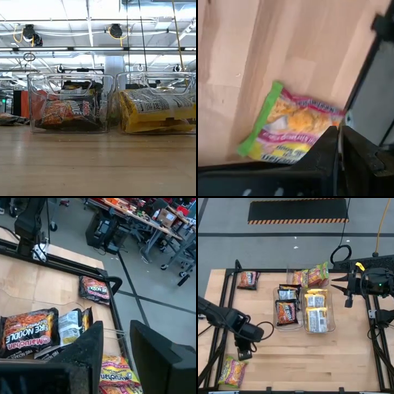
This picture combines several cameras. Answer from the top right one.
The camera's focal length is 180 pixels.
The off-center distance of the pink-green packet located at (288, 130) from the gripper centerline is 60 millimeters to the left.
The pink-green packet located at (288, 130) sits 260 millimeters from the camera.
